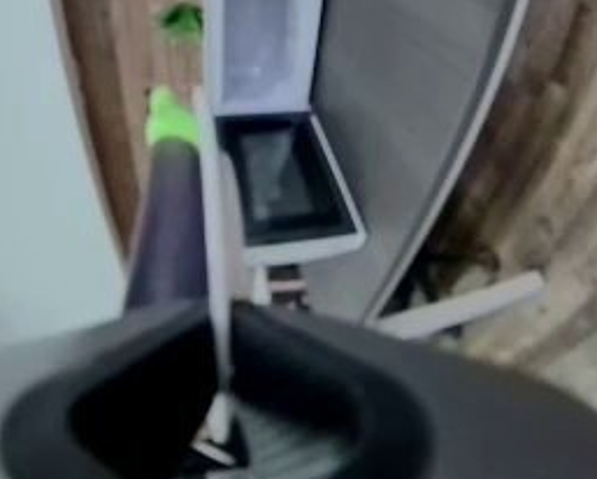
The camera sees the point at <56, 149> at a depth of 912 millimeters.
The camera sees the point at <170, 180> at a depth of 130 millimeters.
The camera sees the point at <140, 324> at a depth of 86 millimeters.
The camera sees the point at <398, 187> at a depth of 505 millimeters.
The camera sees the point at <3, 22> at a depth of 568 millimeters.
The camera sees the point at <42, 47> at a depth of 656 millimeters.
